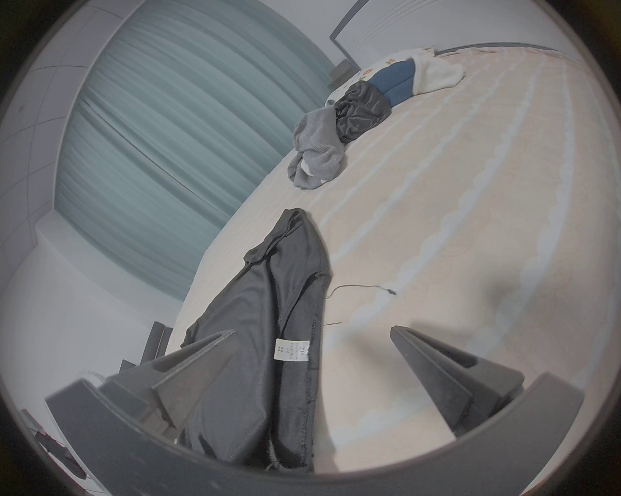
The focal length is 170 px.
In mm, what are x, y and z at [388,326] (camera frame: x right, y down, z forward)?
(59, 59, 112)

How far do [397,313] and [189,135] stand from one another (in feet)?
5.708

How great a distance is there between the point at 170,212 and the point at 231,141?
926 mm

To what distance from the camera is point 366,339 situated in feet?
0.386

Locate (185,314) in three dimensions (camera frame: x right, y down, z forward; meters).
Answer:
(-0.611, 0.324, 0.673)

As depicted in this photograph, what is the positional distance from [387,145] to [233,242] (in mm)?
599

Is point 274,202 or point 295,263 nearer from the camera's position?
point 295,263

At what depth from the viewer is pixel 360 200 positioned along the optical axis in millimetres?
218

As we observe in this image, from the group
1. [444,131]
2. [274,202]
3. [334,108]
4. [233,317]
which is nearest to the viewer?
[444,131]

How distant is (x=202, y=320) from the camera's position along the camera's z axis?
39.8 cm

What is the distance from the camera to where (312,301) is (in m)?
0.177

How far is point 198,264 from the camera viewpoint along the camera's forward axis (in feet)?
5.820

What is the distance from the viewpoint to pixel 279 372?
0.145 meters

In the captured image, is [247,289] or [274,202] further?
[274,202]

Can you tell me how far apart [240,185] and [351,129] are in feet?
4.287

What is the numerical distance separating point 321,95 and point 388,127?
55.27 inches

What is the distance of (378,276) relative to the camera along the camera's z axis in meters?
0.142

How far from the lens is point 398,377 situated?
0.087 meters

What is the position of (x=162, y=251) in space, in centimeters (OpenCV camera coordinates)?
(-171.5, 3.9, 156.6)

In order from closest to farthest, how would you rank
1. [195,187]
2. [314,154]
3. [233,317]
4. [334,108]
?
[233,317], [314,154], [334,108], [195,187]

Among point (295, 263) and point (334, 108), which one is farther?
point (334, 108)

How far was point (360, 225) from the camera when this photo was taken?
19.2cm

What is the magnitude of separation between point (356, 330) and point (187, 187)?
1.756 meters
